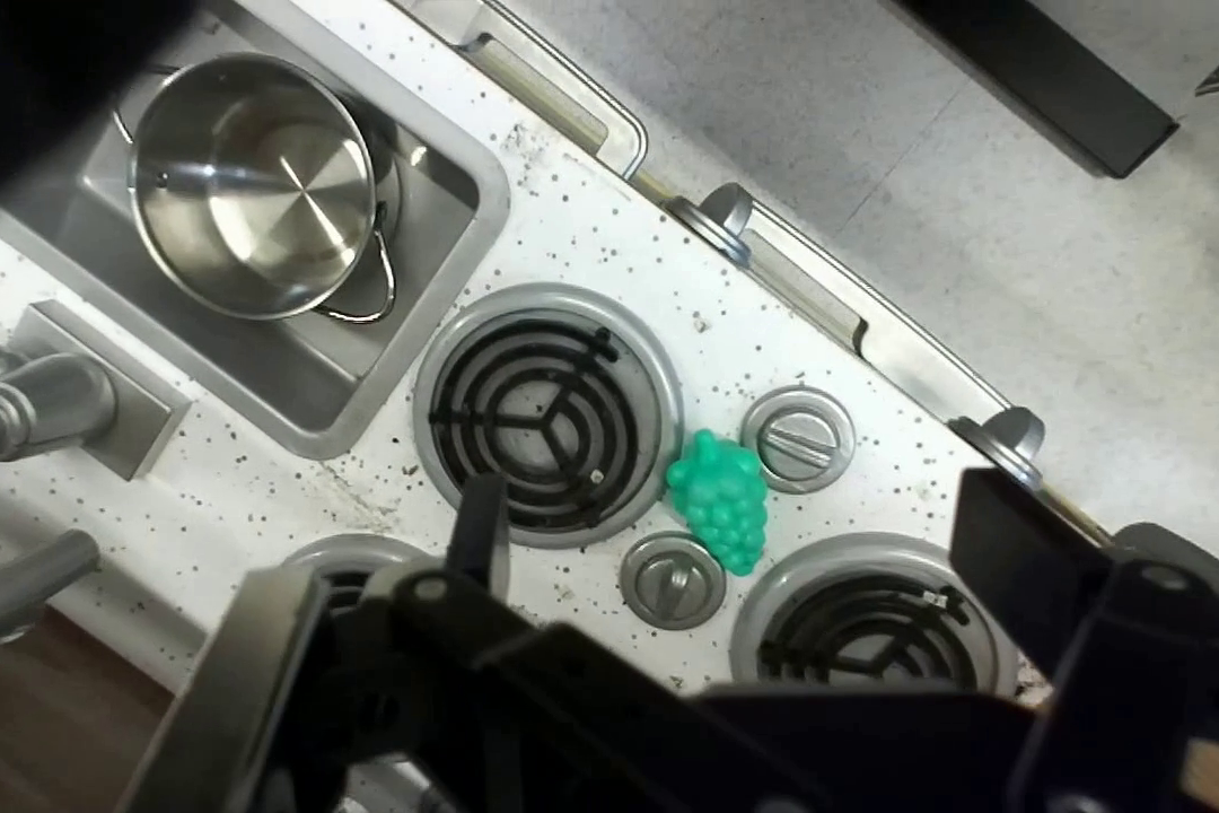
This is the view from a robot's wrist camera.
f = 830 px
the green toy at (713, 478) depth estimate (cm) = 37.1
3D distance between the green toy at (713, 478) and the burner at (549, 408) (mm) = 88
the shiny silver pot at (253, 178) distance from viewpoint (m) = 0.418
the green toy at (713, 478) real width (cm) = 5.6
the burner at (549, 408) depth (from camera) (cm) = 40.3
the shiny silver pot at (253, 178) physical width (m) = 0.121
